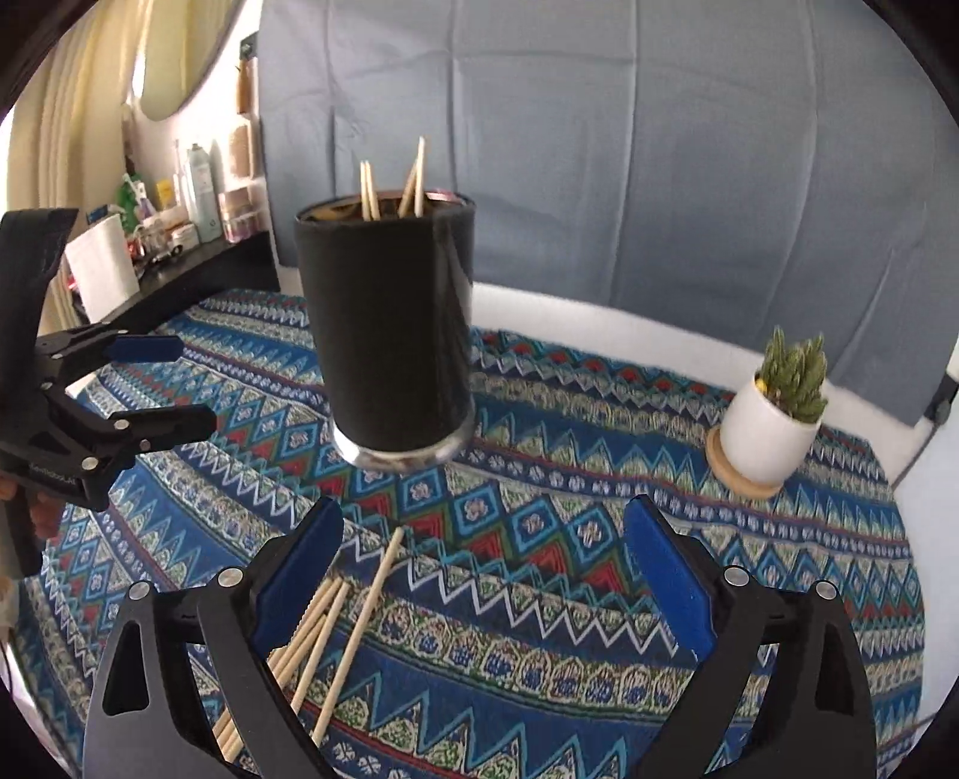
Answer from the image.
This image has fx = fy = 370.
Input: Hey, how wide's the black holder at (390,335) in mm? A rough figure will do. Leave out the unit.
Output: 94
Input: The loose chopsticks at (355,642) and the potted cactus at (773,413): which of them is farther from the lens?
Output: potted cactus
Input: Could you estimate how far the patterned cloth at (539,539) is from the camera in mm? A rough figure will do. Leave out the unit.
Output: 206
